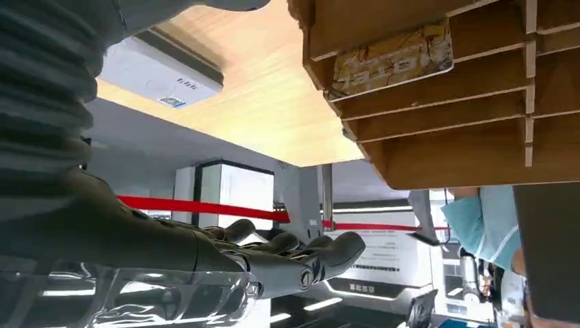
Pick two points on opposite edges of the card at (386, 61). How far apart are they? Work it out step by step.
Physical size ≈ 5.3 cm
Edge pixels: (333, 75), (451, 44)
Size in the image = sqrt((451 - 333)^2 + (75 - 44)^2) = 122 px
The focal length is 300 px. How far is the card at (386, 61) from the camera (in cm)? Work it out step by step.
Distance from the camera = focal length * physical size / size in the image = 300 * 5.3 / 122 = 13.0 cm
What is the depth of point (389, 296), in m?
4.558
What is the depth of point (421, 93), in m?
0.174
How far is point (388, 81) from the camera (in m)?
0.129
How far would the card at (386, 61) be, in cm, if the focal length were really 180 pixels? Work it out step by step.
Distance from the camera = focal length * physical size / size in the image = 180 * 5.3 / 122 = 7.8 cm
